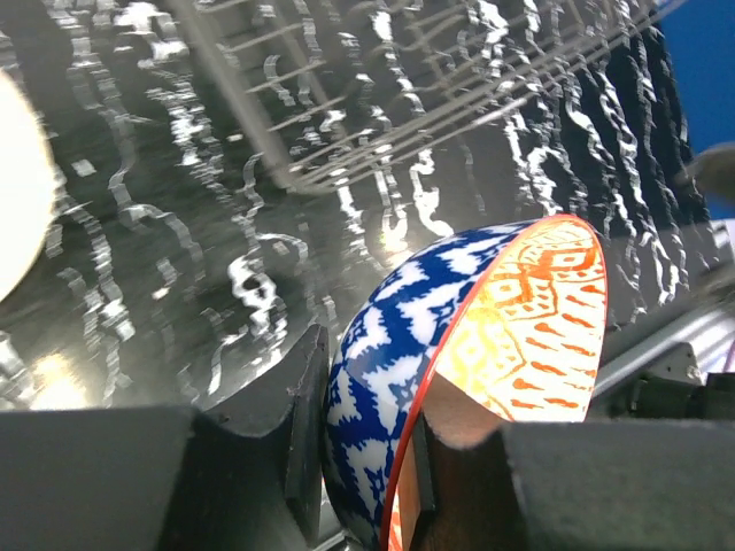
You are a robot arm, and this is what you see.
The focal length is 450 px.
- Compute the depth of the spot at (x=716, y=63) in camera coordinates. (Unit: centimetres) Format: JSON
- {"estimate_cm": 51.6}
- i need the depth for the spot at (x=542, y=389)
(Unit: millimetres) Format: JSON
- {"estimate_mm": 167}
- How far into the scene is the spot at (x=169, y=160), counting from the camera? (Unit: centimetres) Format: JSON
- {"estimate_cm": 31.5}
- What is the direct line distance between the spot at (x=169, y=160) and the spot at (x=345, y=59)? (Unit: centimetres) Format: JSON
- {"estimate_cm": 16.7}
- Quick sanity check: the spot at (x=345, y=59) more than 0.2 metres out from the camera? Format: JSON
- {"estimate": true}
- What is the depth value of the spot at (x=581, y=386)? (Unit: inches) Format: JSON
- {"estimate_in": 6.4}
